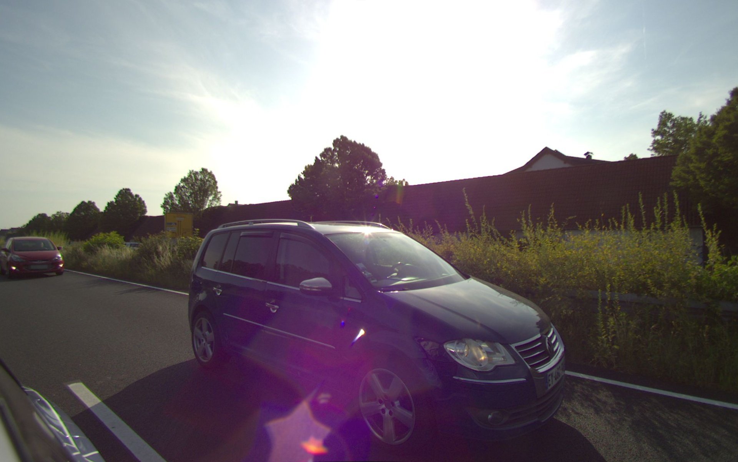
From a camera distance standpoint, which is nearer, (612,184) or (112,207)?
(612,184)

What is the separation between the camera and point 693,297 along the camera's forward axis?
14.7ft

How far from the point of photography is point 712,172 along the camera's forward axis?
679 inches

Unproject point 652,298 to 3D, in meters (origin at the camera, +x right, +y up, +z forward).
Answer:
(3.51, -0.81, 4.64)

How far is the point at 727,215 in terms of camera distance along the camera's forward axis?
64.4 feet

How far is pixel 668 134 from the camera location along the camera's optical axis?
4227 cm

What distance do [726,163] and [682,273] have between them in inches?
748

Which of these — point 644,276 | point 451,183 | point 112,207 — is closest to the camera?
point 644,276

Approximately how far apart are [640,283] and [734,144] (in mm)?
17494

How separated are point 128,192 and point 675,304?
281 feet

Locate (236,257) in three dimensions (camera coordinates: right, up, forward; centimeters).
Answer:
(-136, -29, 413)

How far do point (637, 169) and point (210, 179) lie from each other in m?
49.8

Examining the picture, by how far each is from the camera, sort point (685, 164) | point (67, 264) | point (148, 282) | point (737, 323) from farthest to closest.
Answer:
point (67, 264) > point (685, 164) > point (148, 282) > point (737, 323)

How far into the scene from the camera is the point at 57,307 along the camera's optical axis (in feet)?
28.2

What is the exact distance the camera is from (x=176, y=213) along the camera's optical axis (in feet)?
164

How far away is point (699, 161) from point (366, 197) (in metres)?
22.8

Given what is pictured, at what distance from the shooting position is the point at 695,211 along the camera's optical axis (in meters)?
18.6

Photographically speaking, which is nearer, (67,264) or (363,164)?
(67,264)

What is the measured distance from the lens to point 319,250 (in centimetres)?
507

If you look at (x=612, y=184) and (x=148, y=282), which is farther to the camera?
(x=612, y=184)

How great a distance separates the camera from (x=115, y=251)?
18.7 m

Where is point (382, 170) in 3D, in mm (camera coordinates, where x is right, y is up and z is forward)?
(1690, 5029, 33755)

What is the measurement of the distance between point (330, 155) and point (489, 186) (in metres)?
13.0
